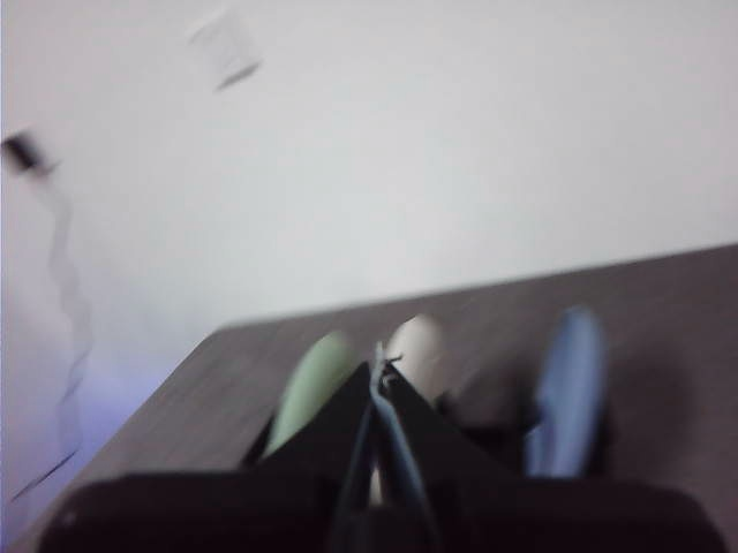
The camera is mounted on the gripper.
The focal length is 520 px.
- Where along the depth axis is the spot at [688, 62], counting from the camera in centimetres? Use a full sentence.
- From where the picture was taken, the spot at [688, 62] is about 62.0cm away.
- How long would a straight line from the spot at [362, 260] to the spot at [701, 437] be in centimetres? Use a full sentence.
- The distance from the spot at [362, 260] to the spot at [701, 437] is 60.2cm.
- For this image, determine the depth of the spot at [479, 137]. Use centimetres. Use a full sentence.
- In this image, the depth of the spot at [479, 137] is roughly 75.7cm.
